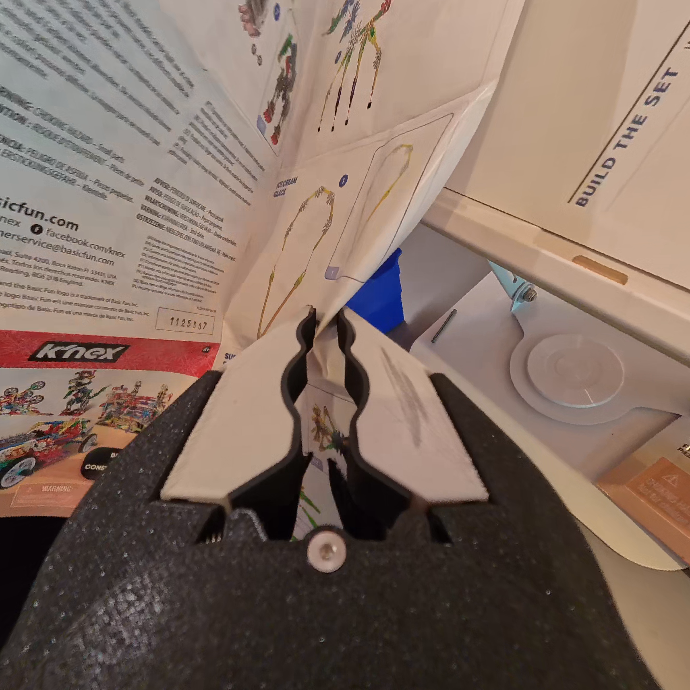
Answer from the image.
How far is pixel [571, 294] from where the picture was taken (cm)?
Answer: I'd say 12.2 cm.
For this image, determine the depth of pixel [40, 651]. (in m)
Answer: Its depth is about 0.042 m.
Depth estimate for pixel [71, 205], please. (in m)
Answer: The depth is 0.127 m.
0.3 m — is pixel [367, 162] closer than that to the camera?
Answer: yes
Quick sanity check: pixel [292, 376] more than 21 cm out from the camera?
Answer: no
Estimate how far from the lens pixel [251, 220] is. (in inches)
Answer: Looks like 8.4 in.
